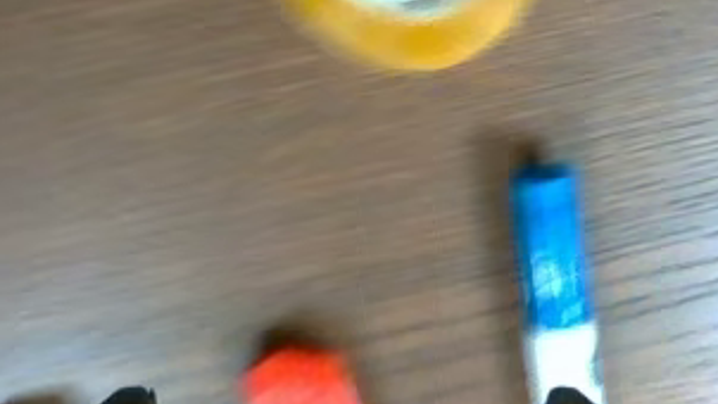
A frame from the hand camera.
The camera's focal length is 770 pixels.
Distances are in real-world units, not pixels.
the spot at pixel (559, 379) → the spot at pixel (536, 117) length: 64 mm
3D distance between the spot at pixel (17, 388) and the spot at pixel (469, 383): 117 mm
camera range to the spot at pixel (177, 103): 174 mm
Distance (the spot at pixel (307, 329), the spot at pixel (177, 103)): 66 mm
